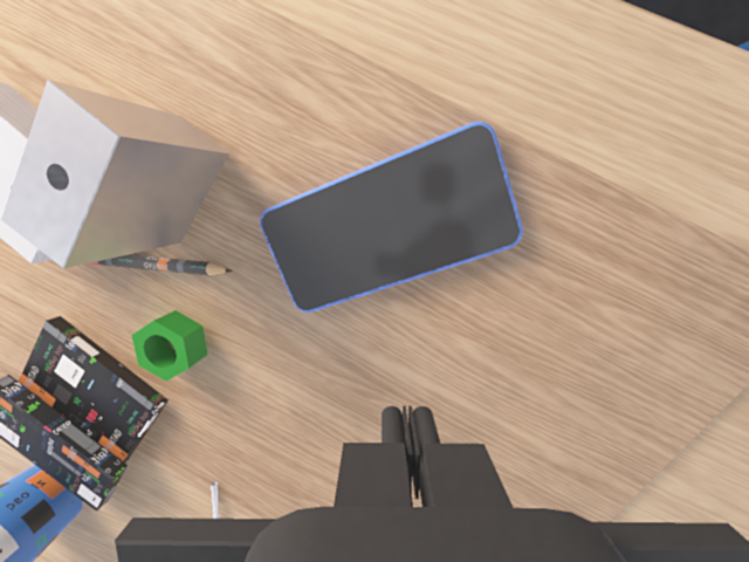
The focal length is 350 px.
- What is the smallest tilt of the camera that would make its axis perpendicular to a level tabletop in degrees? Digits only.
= 18
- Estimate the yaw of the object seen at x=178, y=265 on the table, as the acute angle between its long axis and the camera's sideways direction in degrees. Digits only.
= 3
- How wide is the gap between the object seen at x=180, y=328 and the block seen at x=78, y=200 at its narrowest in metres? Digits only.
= 0.049
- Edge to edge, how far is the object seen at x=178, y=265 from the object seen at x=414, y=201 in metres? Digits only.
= 0.032
